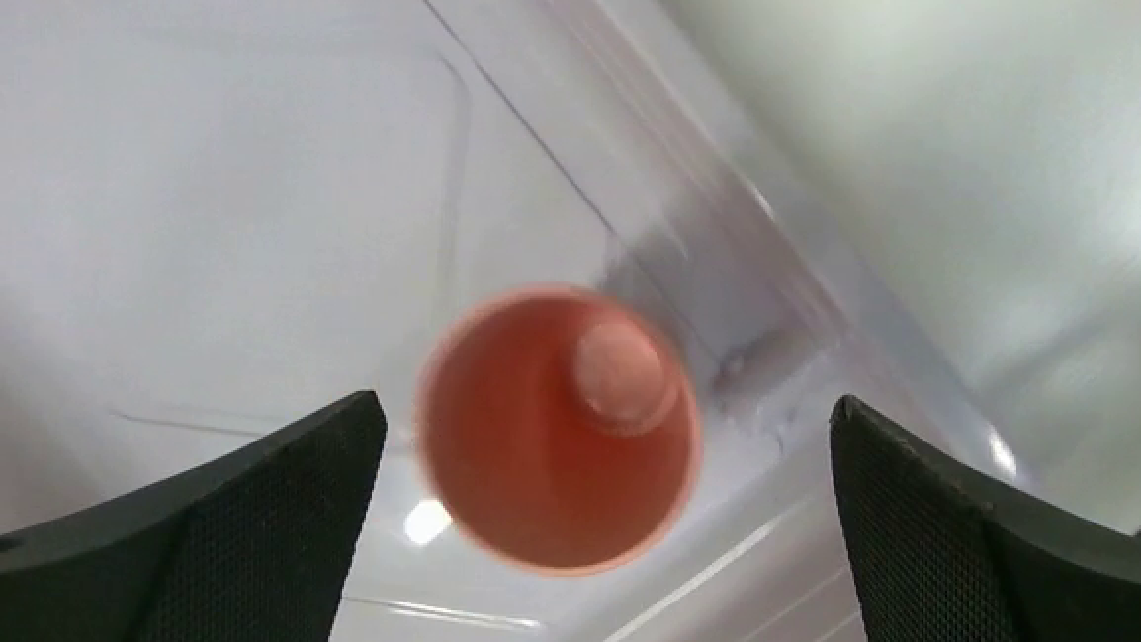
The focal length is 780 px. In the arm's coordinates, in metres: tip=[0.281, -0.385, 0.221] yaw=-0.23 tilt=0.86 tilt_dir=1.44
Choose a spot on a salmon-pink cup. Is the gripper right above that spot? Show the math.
Salmon-pink cup: pixel (560, 439)
Where the gripper would land: (673, 343)
Offset right in the picture ≈ -0.044 m
Offset up in the picture ≈ -0.038 m
Picture right, in the arm's axes = (cos(yaw), sin(yaw)) = (cos(-0.23), sin(-0.23)) = (0.974, -0.228)
Picture up, in the arm's axes = (-sin(yaw), cos(yaw)) = (0.228, 0.974)
Move = offset right · picture right + offset up · picture up = -0.044 · (0.974, -0.228) + (-0.038) · (0.228, 0.974) = (-0.052, -0.027) m
Goal = tip + move = (0.281, -0.385) + (-0.052, -0.027) = (0.229, -0.412) m
Distance to move = √((-0.052)² + (-0.027)²) = 0.059 m
Lined up (within 0.02 m)? 0.059 ≥ 0.02, so no
